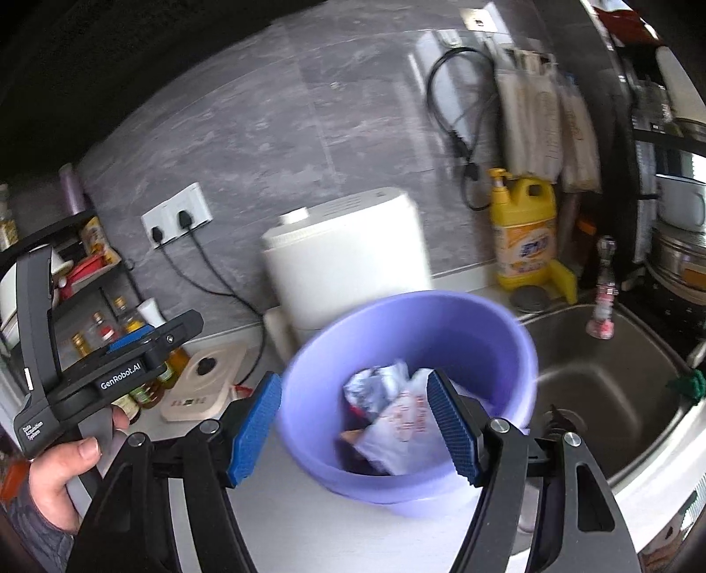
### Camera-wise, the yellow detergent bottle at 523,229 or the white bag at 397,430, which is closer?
white bag

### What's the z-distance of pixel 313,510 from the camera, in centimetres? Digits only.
24.2

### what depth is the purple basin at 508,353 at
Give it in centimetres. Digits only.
18.2

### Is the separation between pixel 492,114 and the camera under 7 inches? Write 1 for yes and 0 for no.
0

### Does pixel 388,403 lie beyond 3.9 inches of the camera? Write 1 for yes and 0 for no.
1

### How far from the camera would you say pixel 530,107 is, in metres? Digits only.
0.307

